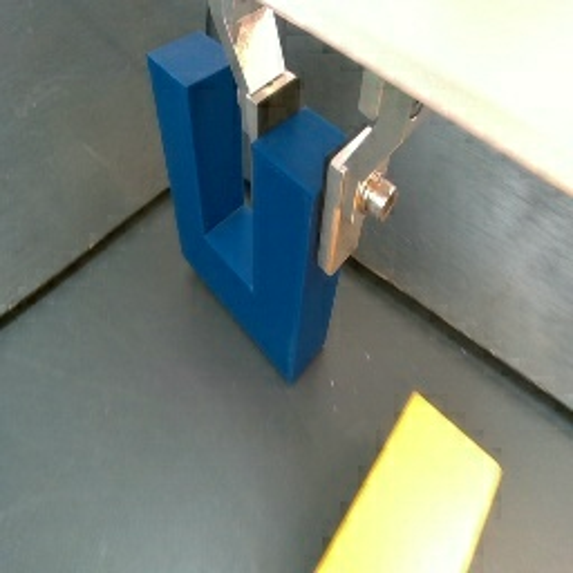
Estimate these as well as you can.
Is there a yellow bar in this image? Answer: Yes.
